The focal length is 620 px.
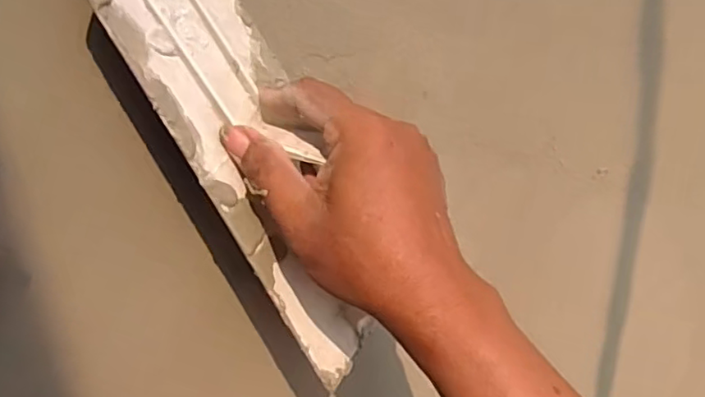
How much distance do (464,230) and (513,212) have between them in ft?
0.123

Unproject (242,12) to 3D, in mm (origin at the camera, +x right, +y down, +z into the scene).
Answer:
(-66, -110, 359)

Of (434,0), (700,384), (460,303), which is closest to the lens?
(460,303)

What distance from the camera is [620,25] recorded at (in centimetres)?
43.9

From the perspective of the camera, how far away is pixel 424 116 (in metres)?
0.426

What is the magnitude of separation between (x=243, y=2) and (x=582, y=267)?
323 millimetres

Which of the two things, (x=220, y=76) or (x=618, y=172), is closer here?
(x=220, y=76)

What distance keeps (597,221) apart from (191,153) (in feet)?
1.049

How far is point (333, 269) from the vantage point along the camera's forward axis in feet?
0.972

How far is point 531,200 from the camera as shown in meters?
0.468

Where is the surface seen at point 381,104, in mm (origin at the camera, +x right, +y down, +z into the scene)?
(17, -63, 417)

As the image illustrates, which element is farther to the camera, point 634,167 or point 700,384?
point 700,384

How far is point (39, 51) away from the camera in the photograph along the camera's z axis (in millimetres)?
344

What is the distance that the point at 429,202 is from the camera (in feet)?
1.005

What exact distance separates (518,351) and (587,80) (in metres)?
0.232

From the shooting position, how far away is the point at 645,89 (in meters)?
0.464

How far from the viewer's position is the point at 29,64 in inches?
13.48

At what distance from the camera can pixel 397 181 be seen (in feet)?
0.973

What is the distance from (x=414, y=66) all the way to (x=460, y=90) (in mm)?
37

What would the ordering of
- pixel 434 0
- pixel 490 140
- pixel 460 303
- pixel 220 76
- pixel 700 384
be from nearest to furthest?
pixel 460 303 < pixel 220 76 < pixel 434 0 < pixel 490 140 < pixel 700 384

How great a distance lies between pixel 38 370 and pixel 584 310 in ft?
1.392

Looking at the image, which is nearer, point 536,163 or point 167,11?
point 167,11

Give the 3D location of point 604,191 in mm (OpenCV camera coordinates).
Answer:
(181, -6, 486)
